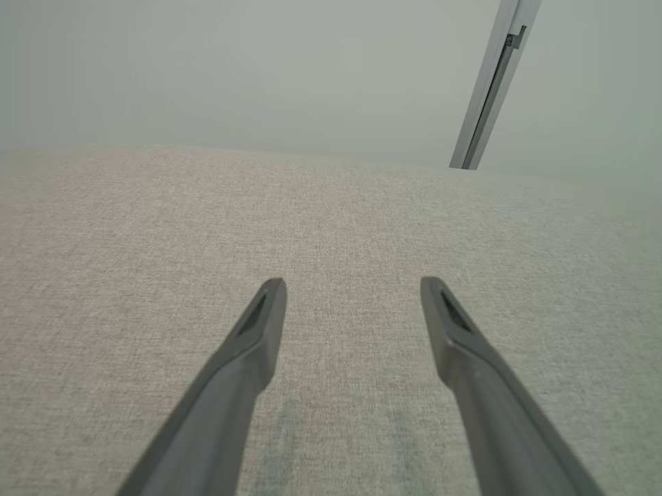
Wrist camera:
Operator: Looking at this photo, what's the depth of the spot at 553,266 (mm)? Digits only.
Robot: 229
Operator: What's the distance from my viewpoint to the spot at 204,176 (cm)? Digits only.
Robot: 31.4
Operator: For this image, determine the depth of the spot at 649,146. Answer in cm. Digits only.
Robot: 64.9
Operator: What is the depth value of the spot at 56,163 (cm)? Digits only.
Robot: 31.7
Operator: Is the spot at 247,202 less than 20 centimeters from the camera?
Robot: No
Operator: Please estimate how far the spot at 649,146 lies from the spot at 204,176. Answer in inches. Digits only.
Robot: 34.2
